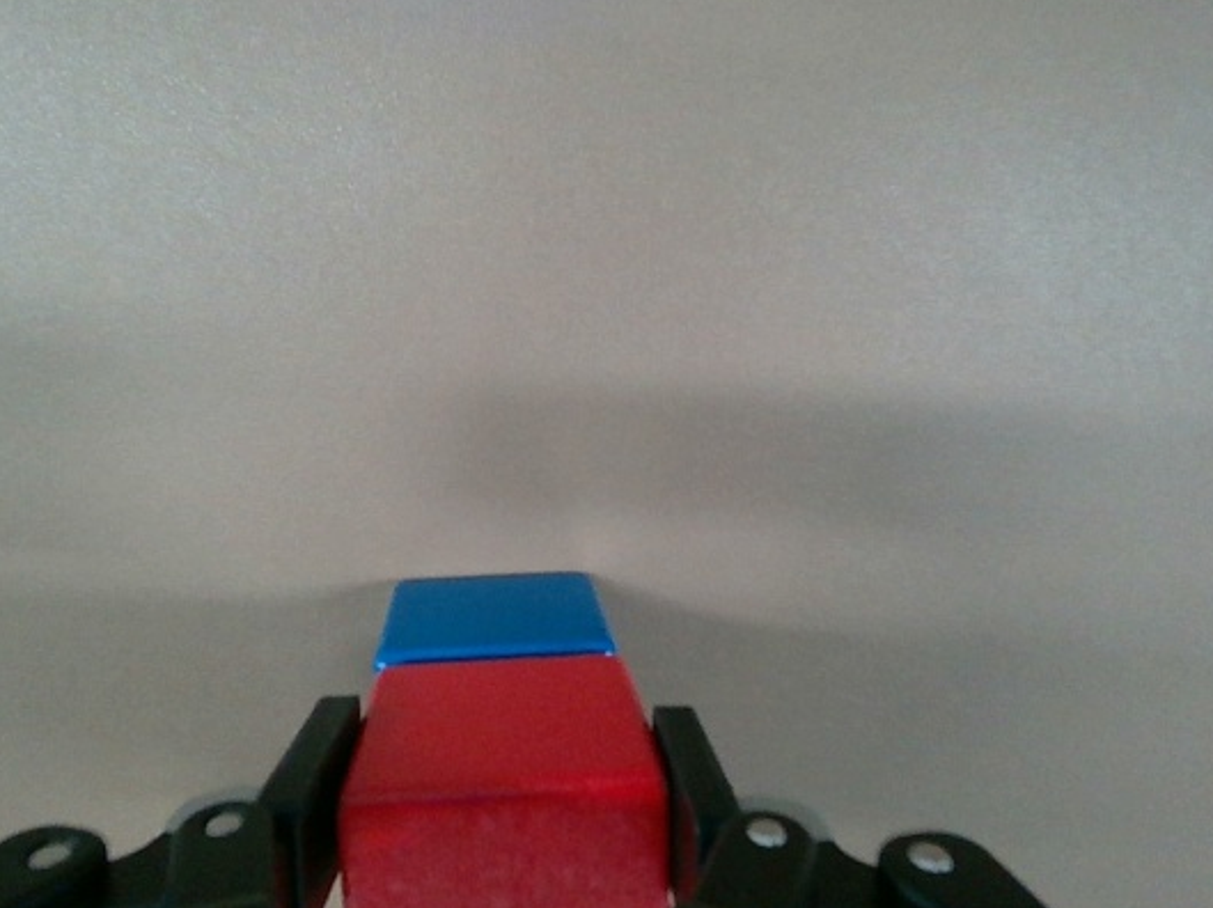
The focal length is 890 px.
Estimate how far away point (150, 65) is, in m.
0.20
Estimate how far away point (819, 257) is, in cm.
22.1
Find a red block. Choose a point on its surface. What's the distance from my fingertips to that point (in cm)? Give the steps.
Where the fingertips would meet: pixel (516, 751), depth ≈ 16.4 cm
Red block: pixel (501, 801), depth ≈ 13.1 cm
Ahead = object depth - fingertip depth = 13.1 - 16.4 = -3.3 cm
Right of the fingertips ≈ 0.0 cm
Down from the fingertips ≈ -0.4 cm
Distance = √(ahead² + right² + down²) = √((-3.3)² + 0.0² + (-0.4)²) = 3.3 cm
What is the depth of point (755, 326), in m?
0.22
